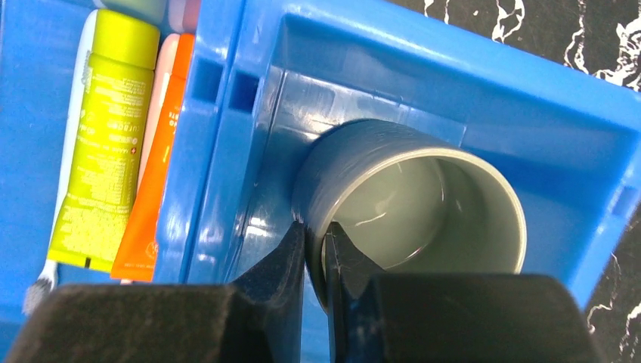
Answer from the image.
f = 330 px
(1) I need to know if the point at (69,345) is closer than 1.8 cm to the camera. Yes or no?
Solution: No.
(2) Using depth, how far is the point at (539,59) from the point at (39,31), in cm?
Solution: Around 24.1 cm.
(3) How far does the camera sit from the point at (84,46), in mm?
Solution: Around 171 mm.
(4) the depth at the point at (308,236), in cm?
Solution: Around 13.2 cm.
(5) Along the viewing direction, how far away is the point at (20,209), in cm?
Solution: Around 19.8 cm.
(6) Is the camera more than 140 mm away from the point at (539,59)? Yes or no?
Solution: No.
